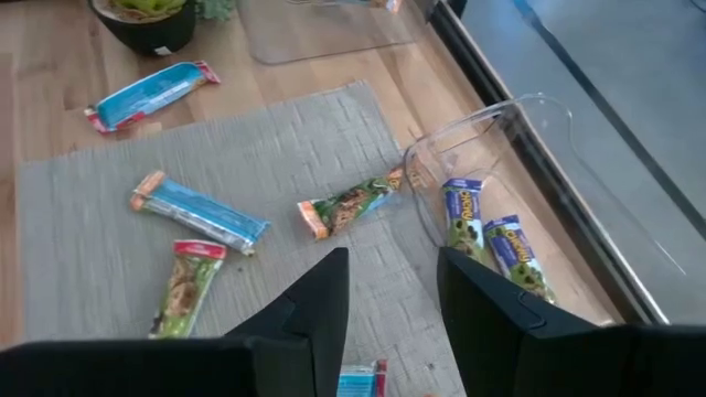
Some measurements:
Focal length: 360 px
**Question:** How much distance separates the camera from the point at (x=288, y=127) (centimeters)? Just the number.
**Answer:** 39.3

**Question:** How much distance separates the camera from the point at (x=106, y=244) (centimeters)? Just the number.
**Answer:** 31.8

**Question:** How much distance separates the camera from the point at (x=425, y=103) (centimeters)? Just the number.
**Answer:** 43.3

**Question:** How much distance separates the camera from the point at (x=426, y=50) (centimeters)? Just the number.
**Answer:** 47.3

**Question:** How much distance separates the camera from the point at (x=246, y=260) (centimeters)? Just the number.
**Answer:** 32.7

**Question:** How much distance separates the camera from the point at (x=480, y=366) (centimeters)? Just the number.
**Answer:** 7.6

